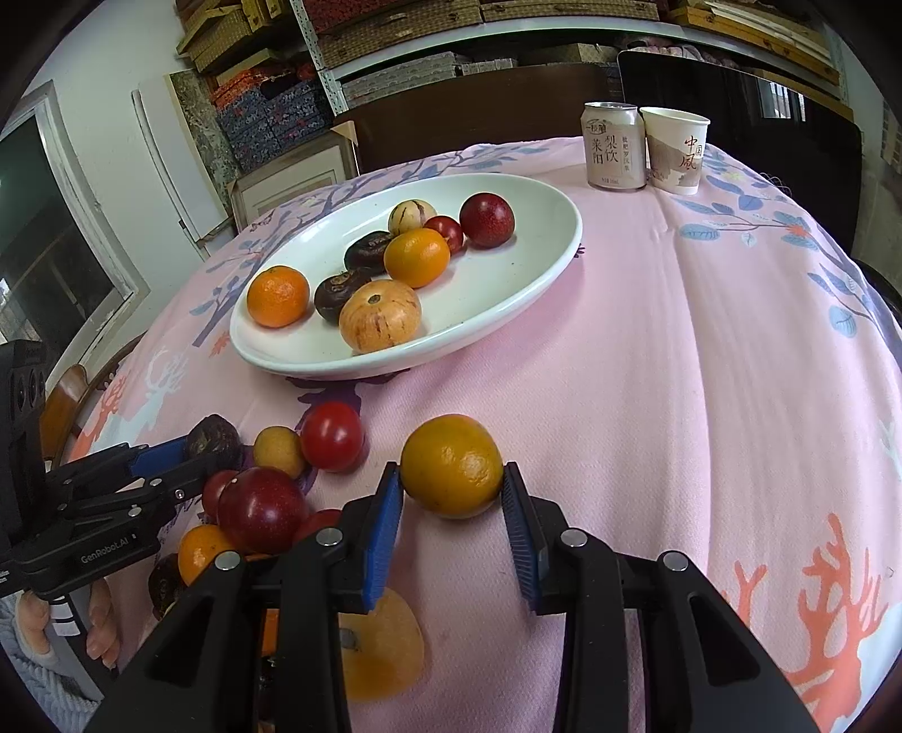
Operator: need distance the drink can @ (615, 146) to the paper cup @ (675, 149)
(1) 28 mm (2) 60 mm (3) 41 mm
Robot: 2
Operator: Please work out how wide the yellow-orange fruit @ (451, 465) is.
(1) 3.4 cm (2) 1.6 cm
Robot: 1
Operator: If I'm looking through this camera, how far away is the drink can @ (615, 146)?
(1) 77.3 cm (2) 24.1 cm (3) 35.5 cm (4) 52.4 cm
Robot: 2
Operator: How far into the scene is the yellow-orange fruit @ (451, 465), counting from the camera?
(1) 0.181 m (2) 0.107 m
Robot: 2
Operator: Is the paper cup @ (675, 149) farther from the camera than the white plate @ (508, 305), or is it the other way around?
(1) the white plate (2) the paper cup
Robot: 2
